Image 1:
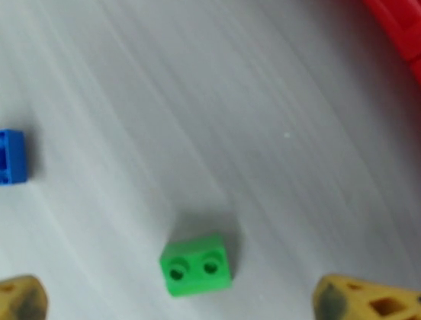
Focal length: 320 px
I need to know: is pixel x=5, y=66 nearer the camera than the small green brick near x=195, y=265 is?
no
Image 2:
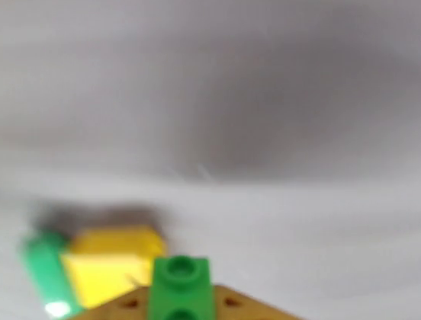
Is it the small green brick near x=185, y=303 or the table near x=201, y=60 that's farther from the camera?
The table lies farther out.
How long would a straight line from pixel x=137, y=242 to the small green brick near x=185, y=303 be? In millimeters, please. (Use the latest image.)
About 83 millimetres apart.
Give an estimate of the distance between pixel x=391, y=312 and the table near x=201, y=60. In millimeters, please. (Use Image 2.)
It's about 213 millimetres.
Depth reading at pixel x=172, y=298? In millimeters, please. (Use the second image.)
It's roughly 68 millimetres from the lens.
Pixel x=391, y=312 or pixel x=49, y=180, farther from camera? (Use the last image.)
Pixel x=391, y=312, it's more distant.
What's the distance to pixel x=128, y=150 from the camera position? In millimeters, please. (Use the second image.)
153 millimetres or so.
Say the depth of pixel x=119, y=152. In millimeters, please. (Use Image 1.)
Looks like 173 millimetres.
